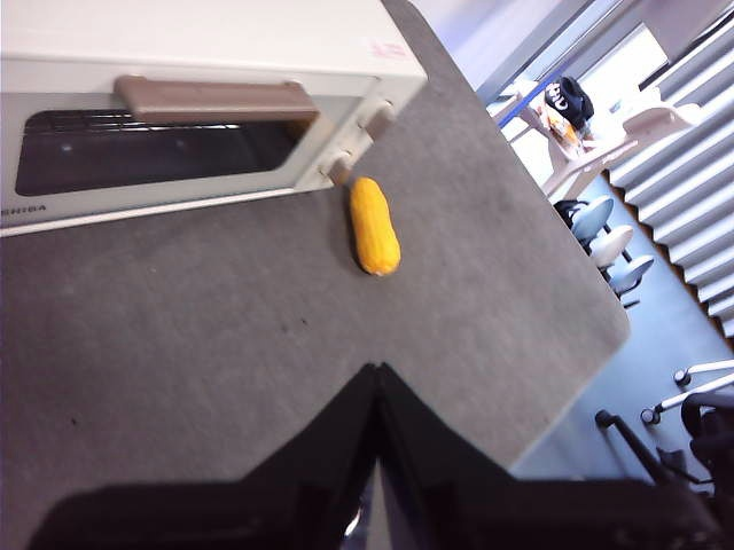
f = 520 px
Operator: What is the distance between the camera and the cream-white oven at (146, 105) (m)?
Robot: Its depth is about 0.298 m.
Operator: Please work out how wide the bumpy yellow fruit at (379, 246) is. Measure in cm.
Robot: About 4.2 cm, judging by the image.
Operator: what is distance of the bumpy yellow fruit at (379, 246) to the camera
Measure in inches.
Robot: The depth is 22.7 in.
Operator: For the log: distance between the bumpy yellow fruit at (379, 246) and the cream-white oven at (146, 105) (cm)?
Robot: Approximately 31.6 cm.
